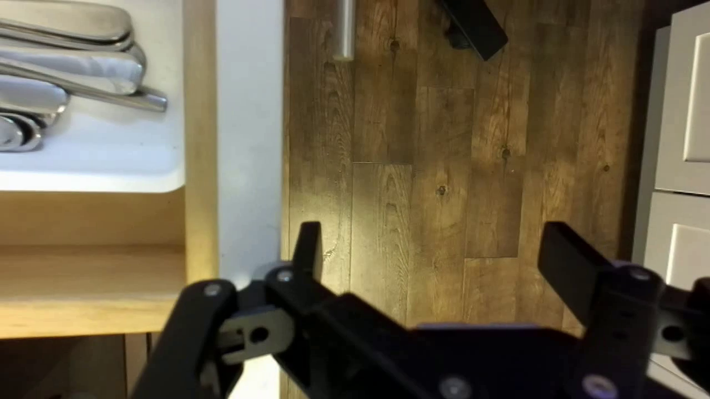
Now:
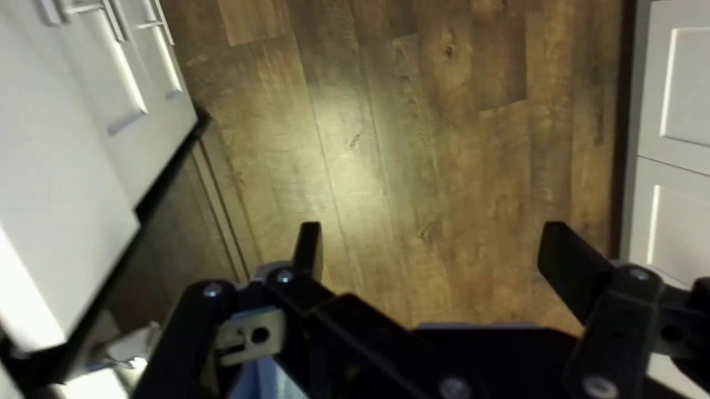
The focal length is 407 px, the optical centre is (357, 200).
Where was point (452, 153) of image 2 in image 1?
[428, 295]
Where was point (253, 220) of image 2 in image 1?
hidden
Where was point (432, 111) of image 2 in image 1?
[415, 245]
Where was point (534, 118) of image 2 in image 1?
[522, 280]
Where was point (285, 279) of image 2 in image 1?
on the gripper
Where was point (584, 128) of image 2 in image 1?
hidden
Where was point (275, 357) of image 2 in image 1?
on the gripper
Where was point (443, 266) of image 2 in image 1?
out of view
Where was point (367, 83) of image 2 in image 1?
[351, 201]
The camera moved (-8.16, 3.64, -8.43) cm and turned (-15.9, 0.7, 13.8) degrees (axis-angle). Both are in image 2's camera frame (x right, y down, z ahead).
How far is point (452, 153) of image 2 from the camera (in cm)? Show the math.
In image 1: (428, 295)
Lens distortion: small
Corrected for the turn = (428, 295) rotated by (15.9, -0.7, -13.8) degrees = (428, 163)
Disparity in x = 428 - 452 = -24 px
Pixels from centre = 428 - 357 = 71 px
Depth = (focal length · move right - pixels from centre · move ahead) / disparity = (407 · (-8.16) - 71 · (-8.43)) / (-24) = (-3321.12 - (-598.53)) / (-24) = -2722.59 / (-24) = 113.4 cm
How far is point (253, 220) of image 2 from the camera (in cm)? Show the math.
In image 1: hidden, so can't triangulate
Estimated depth ≈ 107.5 cm
